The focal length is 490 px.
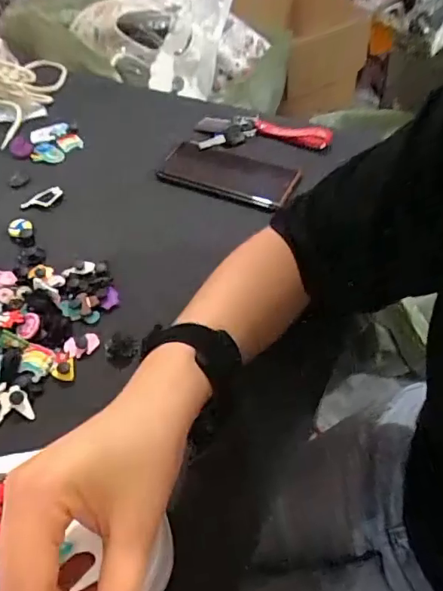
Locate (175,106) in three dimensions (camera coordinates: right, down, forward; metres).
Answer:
(-0.067, -0.274, 0.715)

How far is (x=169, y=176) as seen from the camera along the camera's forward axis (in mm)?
578

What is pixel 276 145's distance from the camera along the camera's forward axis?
614 mm

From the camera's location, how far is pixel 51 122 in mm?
672

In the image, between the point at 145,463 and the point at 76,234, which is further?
the point at 76,234

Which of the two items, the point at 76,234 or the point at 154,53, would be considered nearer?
the point at 76,234

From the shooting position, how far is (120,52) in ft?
2.640

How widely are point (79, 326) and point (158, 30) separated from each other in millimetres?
558

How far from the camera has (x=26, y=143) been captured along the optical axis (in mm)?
644

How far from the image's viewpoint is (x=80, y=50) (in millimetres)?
778

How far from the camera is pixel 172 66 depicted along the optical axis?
2.565 ft

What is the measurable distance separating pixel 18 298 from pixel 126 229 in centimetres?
13.8

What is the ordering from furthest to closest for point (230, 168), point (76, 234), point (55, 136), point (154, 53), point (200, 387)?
point (154, 53) > point (55, 136) > point (230, 168) > point (76, 234) > point (200, 387)

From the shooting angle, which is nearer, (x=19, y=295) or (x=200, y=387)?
(x=200, y=387)

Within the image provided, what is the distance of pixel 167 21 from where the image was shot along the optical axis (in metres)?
0.784

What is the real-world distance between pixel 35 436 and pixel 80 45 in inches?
25.40

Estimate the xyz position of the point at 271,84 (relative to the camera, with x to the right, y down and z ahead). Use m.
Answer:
(0.099, -0.415, 0.974)

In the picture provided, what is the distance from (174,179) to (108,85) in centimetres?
25.5

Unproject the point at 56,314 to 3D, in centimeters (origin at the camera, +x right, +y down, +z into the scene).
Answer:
(-15.3, 1.8, 45.6)

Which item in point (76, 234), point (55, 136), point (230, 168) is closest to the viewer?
point (76, 234)

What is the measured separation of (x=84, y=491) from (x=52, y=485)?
0.56 inches

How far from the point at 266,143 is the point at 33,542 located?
53.4 centimetres

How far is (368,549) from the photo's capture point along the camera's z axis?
0.523m
